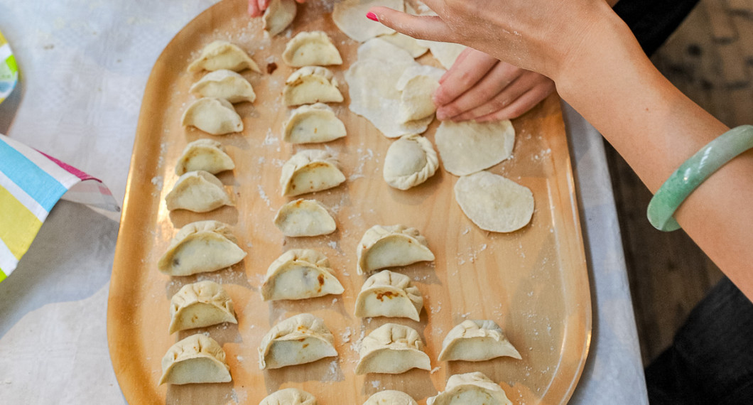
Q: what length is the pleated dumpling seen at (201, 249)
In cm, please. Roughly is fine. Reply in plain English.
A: Estimated 8 centimeters.
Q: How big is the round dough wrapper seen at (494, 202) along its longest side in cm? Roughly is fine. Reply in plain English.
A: I'd put the round dough wrapper seen at (494, 202) at 8 centimeters.
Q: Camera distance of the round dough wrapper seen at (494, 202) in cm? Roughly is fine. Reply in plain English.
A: It's roughly 63 centimeters from the lens.
